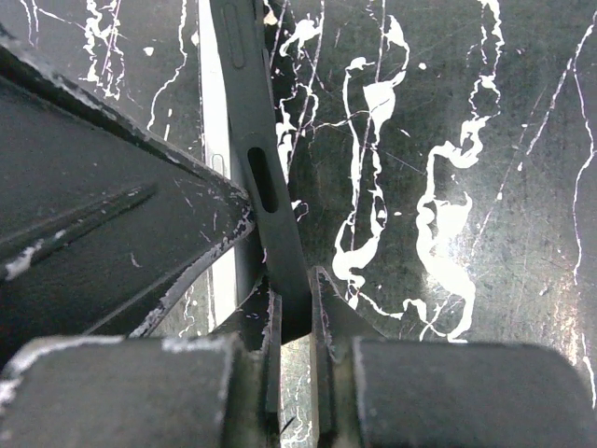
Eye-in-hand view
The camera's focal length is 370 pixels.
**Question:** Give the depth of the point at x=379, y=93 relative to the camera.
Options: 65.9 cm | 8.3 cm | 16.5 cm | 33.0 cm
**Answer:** 16.5 cm

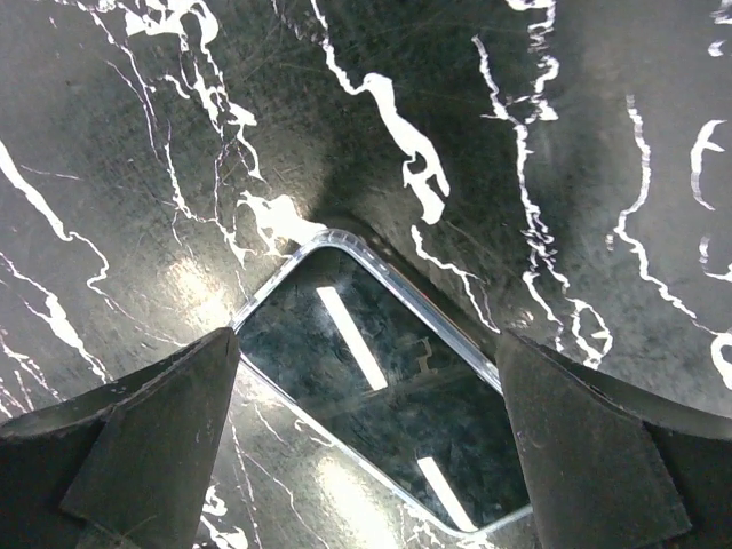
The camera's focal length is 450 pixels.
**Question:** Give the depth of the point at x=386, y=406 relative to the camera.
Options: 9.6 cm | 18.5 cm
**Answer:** 18.5 cm

